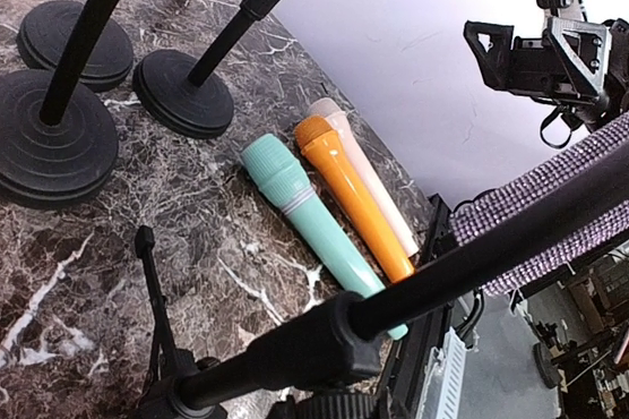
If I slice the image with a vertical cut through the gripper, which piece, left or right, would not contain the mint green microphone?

right

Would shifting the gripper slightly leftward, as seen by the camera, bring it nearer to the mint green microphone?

yes

